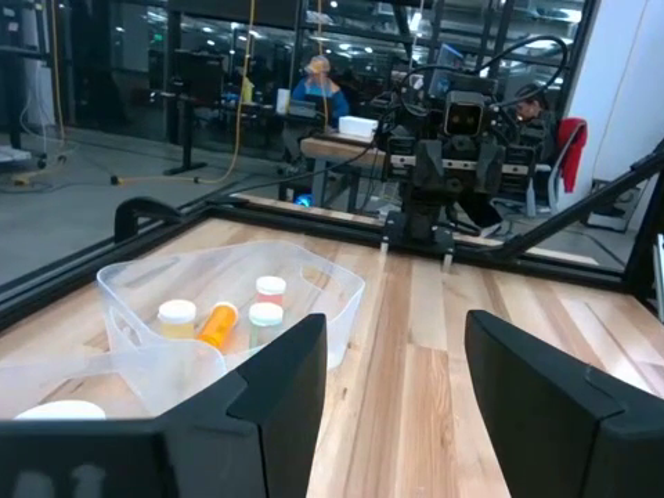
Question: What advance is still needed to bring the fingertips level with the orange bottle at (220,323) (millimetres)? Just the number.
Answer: 276

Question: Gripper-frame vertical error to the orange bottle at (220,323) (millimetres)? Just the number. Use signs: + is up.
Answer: -149

